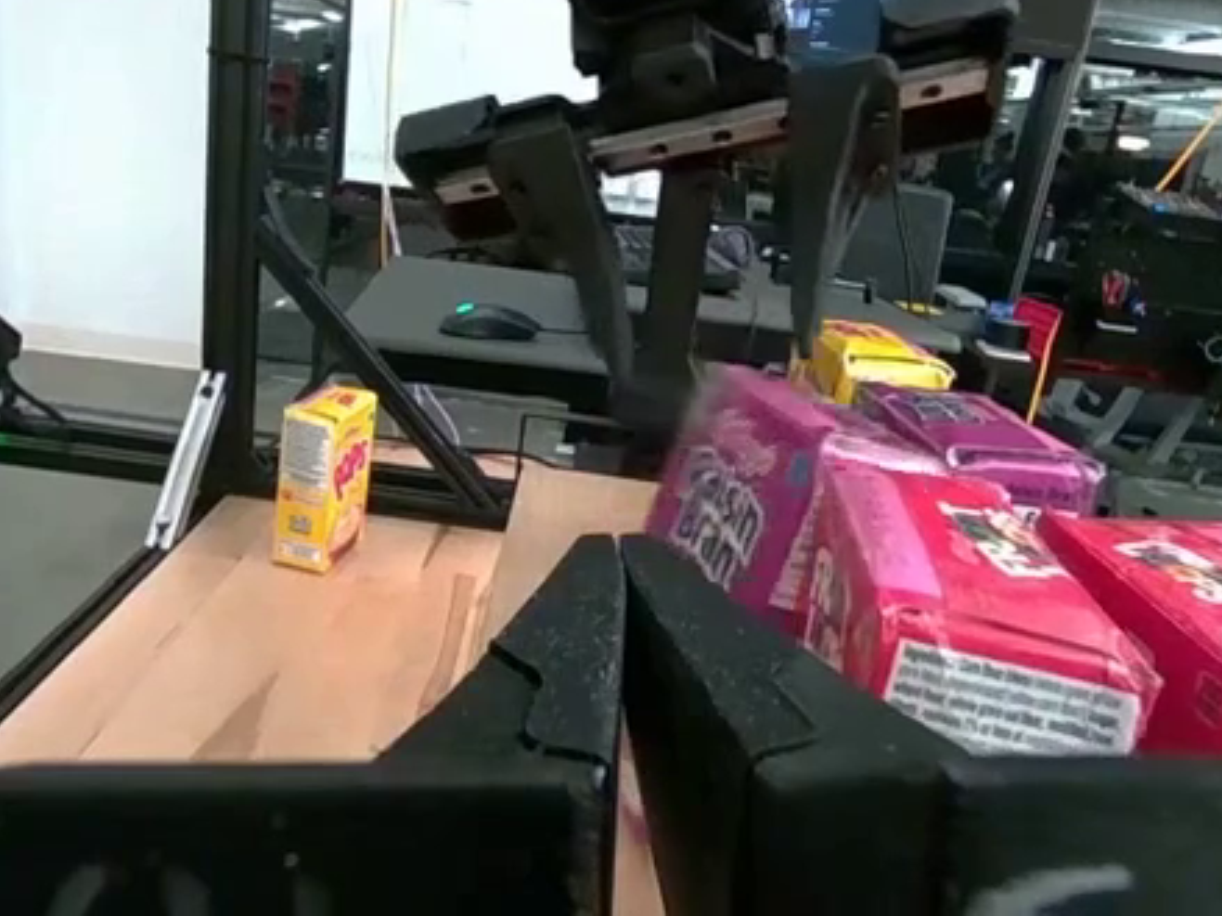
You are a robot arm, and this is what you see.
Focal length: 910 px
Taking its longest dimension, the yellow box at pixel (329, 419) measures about 135mm.
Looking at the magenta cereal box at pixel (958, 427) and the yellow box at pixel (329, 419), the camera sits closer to the magenta cereal box.
